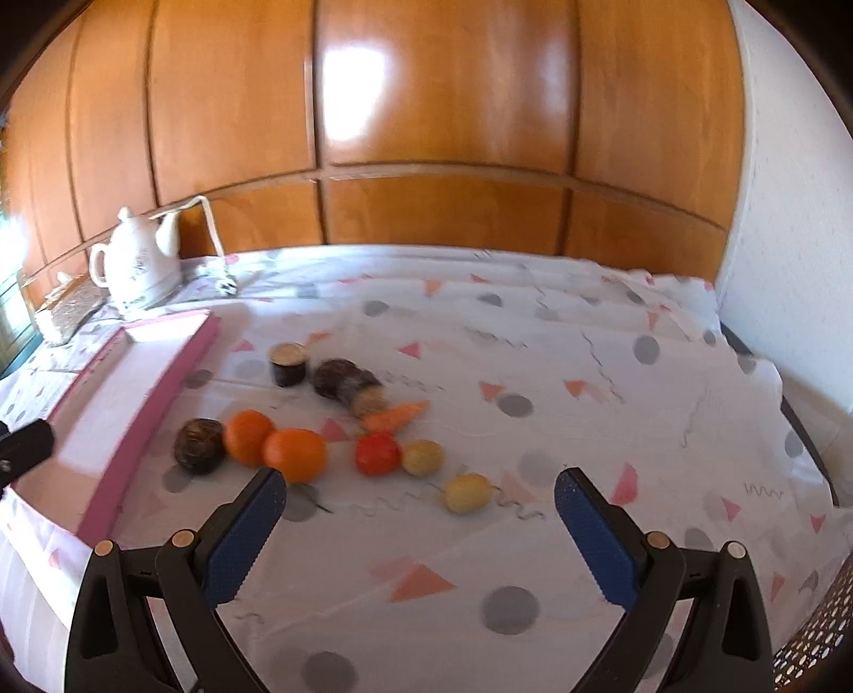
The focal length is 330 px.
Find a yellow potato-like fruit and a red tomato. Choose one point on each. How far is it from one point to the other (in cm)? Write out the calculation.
Yellow potato-like fruit: at (466, 494), depth ≈ 18.1 cm
Red tomato: at (377, 451), depth ≈ 20.4 cm
Offset across the image ≈ 5.8 cm
Depth offset = 20.4 - 18.1 = 2.3 cm
Distance = √(offset across the image² + depth offset²) = √(5.8² + 2.3²) = 6.2 cm
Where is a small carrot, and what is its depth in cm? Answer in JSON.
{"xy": [392, 419], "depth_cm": 23.4}
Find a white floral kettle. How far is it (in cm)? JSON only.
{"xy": [152, 273], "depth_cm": 39.5}
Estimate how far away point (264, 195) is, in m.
0.45
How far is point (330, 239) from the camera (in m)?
0.50
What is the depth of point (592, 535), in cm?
7.5
